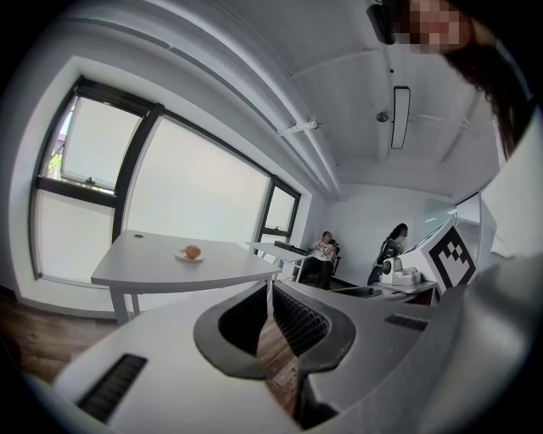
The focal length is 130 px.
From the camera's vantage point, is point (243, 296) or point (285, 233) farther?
point (285, 233)

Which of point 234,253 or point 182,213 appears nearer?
point 234,253

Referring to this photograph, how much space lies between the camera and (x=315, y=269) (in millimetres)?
2356

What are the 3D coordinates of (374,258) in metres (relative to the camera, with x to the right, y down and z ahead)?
(2.315, 0.936, 2.358)

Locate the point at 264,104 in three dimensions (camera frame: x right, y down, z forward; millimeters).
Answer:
(-61, -935, 856)

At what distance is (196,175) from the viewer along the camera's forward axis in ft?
3.725

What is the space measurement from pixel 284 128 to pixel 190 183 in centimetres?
107.0

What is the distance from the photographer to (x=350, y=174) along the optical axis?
2.919 meters

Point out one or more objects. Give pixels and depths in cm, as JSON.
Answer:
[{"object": "food", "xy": [193, 252], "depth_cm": 54.8}]

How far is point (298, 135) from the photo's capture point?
122.0cm

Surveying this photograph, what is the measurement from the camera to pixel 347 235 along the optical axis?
2.777 m

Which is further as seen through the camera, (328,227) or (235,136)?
(328,227)

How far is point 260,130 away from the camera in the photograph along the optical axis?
1222 mm

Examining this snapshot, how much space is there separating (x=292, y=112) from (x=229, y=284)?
1.268 meters

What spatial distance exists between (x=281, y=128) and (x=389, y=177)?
300.7 cm

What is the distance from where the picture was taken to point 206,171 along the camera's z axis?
1205 millimetres

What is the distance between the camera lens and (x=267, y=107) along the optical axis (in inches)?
34.60

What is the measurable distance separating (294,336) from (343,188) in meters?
3.525
